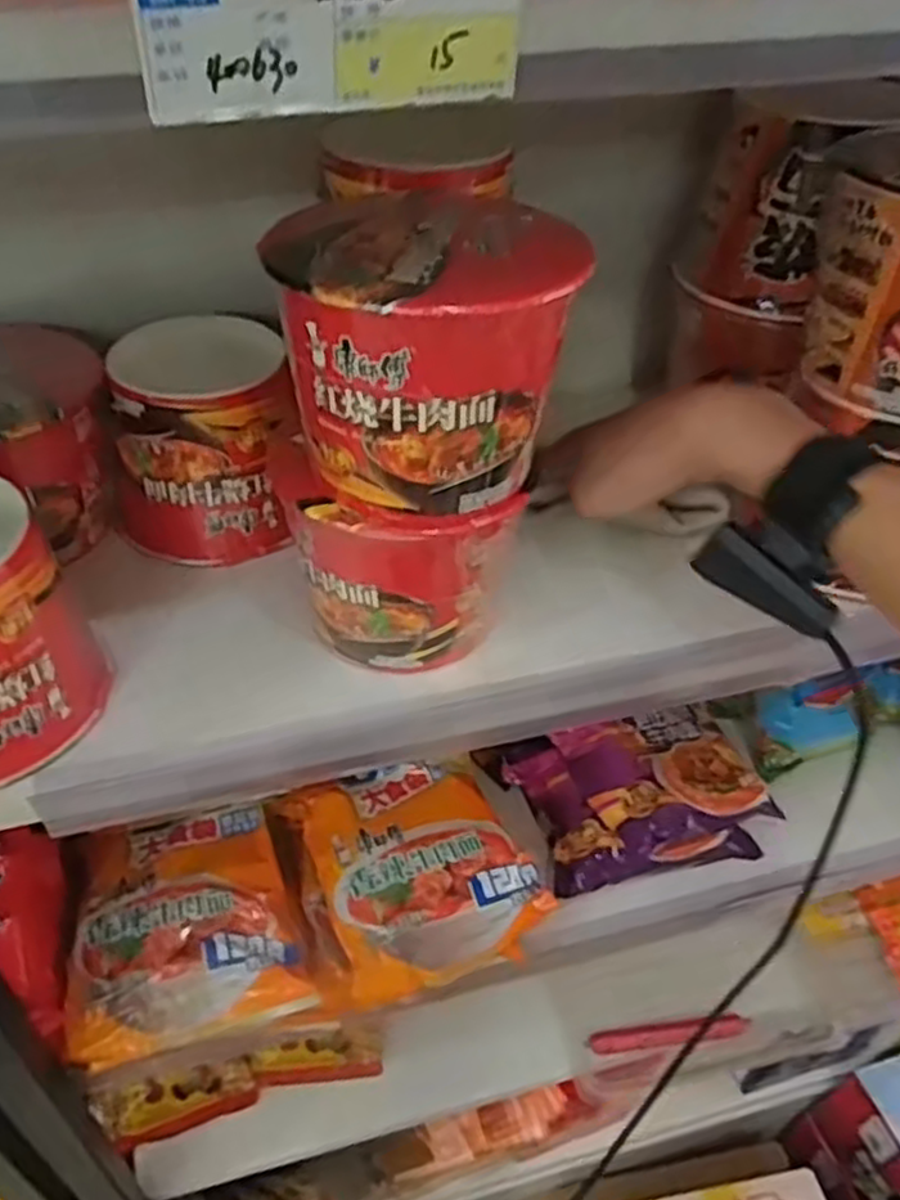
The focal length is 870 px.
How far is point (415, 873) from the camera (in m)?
0.617
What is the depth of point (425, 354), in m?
0.330
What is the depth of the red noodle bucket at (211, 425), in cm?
52.7
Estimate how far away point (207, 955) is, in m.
0.583
